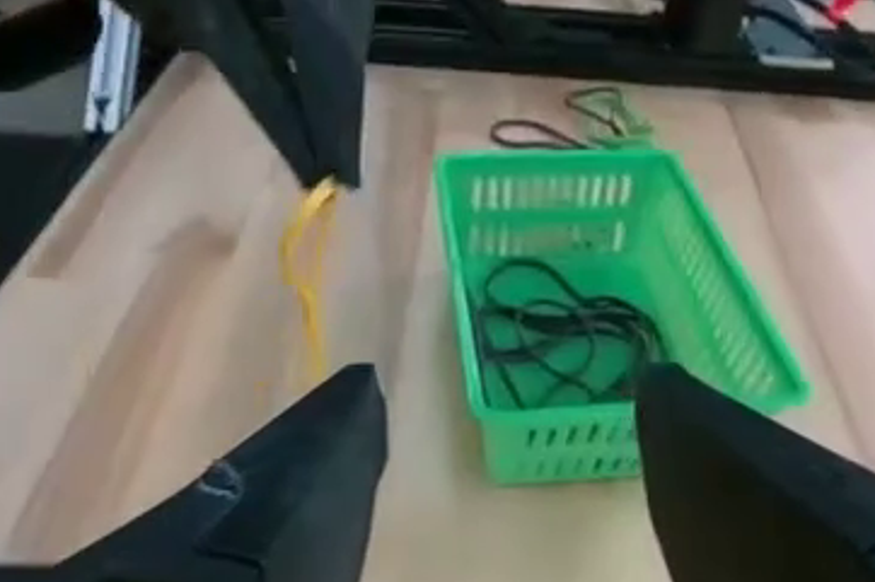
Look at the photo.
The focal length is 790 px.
the green basket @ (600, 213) left/right of gripper:
right
remaining stroke from the fingertips to the green basket (inches):
10.5
